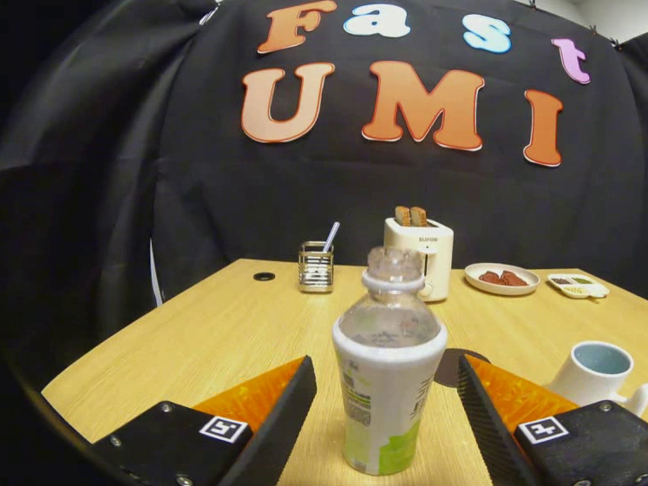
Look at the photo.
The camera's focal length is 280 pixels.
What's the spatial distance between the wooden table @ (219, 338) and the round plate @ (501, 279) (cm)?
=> 56.9
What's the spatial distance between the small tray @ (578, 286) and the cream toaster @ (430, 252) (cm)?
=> 40.9
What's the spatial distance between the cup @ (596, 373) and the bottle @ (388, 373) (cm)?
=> 16.7
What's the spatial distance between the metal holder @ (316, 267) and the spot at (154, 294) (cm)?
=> 65.7
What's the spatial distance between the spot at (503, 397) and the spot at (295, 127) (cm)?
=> 88.0
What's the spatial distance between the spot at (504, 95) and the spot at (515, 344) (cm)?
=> 86.5
